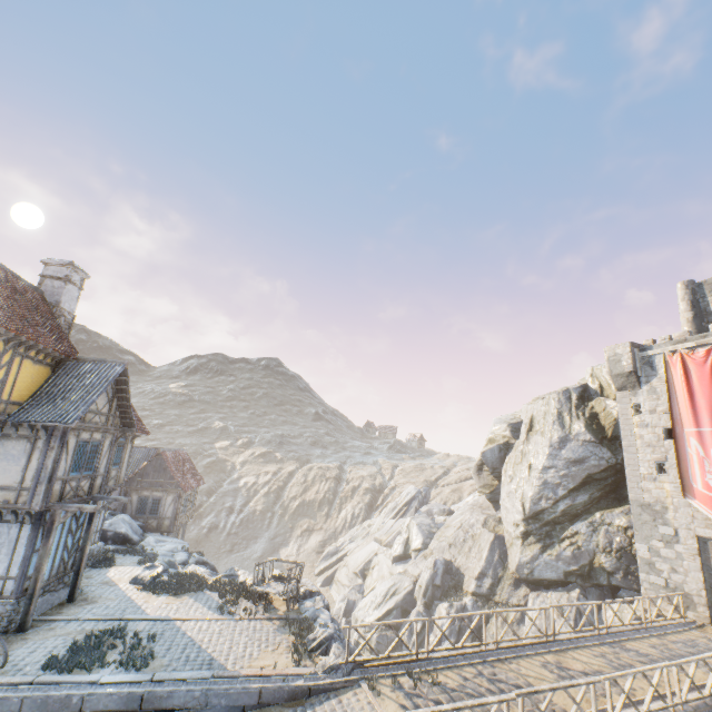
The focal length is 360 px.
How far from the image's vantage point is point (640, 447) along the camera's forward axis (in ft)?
69.1

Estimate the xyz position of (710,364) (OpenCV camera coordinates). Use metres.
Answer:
(18.43, 0.43, 18.52)

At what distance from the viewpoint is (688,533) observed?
723 inches

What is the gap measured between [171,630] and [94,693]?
12.4 feet

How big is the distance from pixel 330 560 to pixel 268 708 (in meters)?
38.0

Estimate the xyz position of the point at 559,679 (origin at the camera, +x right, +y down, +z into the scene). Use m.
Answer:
(6.71, 10.67, 11.76)

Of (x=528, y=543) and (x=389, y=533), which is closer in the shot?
(x=528, y=543)

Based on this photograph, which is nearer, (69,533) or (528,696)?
(528,696)

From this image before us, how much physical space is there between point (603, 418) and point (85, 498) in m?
31.2

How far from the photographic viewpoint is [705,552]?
17.8 m

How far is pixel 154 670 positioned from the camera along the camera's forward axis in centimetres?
1077

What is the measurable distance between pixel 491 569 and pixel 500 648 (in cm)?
1776

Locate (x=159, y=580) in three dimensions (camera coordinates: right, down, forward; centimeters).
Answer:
(-931, 1063, 1688)

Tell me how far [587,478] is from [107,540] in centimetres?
3187

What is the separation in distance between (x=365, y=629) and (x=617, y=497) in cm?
2134

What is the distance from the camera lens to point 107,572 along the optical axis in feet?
59.9

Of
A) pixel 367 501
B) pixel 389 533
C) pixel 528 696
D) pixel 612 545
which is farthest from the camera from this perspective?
pixel 367 501

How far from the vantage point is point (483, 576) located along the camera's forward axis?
28.8m

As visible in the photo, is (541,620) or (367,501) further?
(367,501)

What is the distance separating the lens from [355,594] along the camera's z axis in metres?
36.0

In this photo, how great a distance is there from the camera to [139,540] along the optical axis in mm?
23062

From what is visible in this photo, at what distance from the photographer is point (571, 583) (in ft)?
79.4

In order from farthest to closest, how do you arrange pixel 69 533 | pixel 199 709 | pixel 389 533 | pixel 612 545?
1. pixel 389 533
2. pixel 612 545
3. pixel 69 533
4. pixel 199 709
